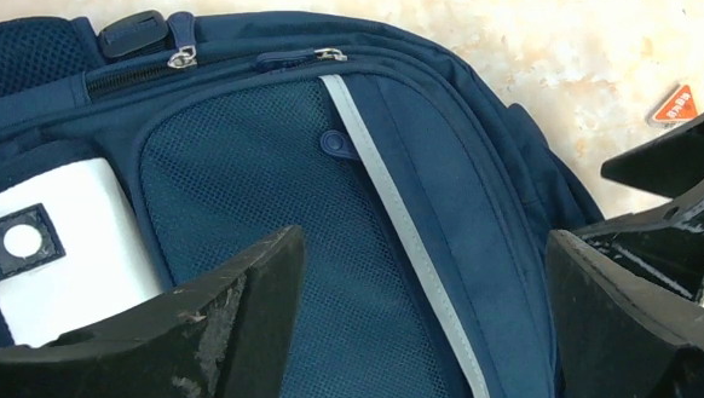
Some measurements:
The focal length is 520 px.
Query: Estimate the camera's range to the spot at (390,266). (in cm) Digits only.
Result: 25.4
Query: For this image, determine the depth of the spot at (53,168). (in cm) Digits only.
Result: 24.4
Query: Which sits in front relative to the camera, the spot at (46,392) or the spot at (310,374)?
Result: spot at (46,392)
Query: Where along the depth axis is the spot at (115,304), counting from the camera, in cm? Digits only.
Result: 24.4
